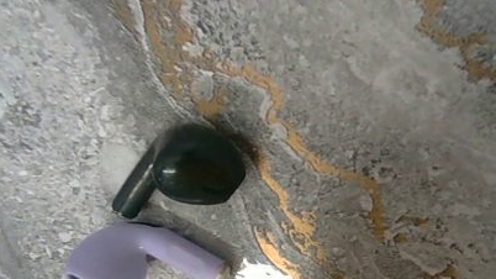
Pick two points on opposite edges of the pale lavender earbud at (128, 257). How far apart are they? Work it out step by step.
Physical size ≈ 2.7 cm
Edge pixels: (66, 265), (204, 249)
Apparent size = √((204 - 66)² + (265 - 249)²) = 139 px
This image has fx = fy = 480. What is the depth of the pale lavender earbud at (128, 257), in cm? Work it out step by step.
Depth = focal length × physical size / apparent size = 480 × 2.7 / 139 = 9.3 cm
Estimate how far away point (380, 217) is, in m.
0.086
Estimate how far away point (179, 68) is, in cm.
9.2
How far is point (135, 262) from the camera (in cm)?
9.9
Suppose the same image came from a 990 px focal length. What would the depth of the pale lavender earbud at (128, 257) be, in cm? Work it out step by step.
Depth = focal length × physical size / apparent size = 990 × 2.7 / 139 = 19.2 cm
